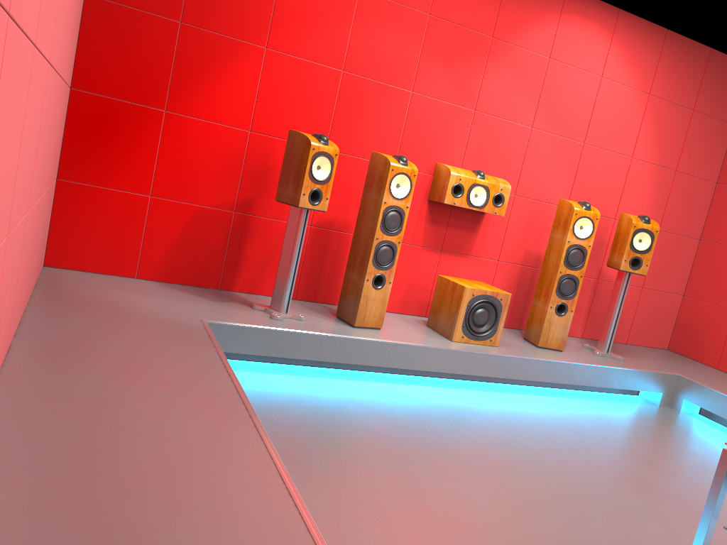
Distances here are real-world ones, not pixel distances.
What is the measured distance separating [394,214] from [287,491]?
2.24m

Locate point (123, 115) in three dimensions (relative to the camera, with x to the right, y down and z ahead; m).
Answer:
(-1.35, -0.88, 3.54)

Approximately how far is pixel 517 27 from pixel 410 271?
1842 millimetres

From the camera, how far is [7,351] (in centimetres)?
221

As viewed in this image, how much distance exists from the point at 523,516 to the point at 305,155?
209 cm

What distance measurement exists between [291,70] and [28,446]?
9.24 ft

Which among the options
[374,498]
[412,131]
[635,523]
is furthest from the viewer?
[412,131]

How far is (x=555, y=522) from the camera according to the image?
7.87 ft

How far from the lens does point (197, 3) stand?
3.56 metres

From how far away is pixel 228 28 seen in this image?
3653mm

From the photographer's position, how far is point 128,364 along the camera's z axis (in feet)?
7.70

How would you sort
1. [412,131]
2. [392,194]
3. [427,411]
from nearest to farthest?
[427,411] → [392,194] → [412,131]

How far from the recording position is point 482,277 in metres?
4.68

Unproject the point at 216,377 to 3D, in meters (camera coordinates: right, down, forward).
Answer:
(-0.56, 0.40, 2.41)

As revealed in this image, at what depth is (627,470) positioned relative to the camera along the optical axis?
3112 millimetres

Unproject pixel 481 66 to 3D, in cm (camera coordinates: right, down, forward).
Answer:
(81, -141, 432)

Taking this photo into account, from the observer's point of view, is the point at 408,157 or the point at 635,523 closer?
the point at 635,523

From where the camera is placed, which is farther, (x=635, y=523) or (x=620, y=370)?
(x=620, y=370)

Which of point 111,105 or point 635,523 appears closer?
point 635,523

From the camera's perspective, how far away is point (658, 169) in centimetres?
511

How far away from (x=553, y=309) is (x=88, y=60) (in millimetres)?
3270

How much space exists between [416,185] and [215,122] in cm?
140

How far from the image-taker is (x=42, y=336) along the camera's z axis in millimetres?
2434
